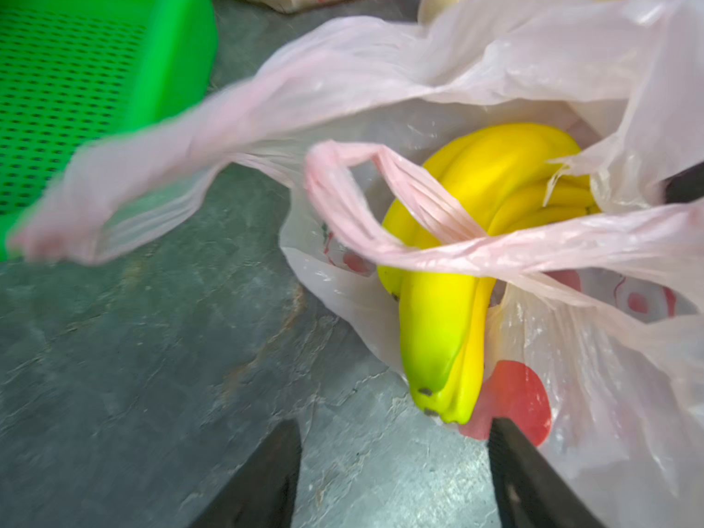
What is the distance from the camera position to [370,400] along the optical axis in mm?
211

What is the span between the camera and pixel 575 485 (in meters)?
0.177

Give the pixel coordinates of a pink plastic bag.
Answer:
[685,325]

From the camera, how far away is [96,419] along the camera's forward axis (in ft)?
0.694

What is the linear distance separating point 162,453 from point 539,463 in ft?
0.718

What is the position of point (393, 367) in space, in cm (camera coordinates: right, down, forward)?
(3.0, 6.7, 21.5)

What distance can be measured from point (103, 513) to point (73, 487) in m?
0.023

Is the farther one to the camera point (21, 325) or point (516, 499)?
point (21, 325)

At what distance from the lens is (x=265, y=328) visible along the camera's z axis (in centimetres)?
22.4

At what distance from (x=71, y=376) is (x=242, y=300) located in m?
0.108

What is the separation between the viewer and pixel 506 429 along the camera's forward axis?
82 millimetres

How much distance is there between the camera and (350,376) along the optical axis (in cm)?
21.5

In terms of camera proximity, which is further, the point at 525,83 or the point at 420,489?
the point at 420,489

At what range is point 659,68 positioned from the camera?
92mm

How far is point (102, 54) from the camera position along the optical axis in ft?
0.904

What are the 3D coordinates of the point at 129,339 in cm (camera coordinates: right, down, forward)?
(-14.4, 4.7, 22.3)

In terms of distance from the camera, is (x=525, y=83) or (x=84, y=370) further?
(x=84, y=370)

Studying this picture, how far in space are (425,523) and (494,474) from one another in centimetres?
14.0
